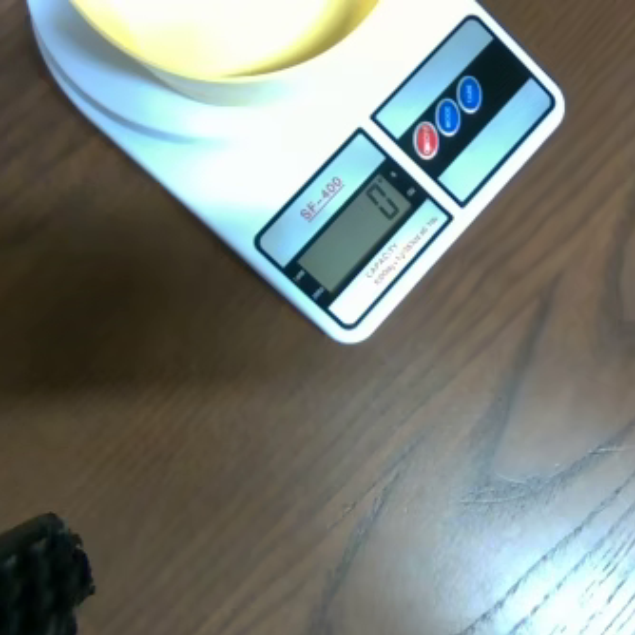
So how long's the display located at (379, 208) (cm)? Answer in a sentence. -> The longest measurement of the display located at (379, 208) is around 5.2 centimetres.
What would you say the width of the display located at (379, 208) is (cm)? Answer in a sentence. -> Width-wise, the display located at (379, 208) comes in at 2.0 centimetres.
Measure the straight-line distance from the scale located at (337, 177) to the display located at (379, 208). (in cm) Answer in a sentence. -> The scale located at (337, 177) and the display located at (379, 208) sit about 2.2 centimetres from each other.
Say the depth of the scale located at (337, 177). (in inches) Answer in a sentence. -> The scale located at (337, 177) has a depth from the camera of 10.2 inches.
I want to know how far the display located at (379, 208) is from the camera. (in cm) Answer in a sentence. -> The display located at (379, 208) is at a depth of 26.3 centimetres.
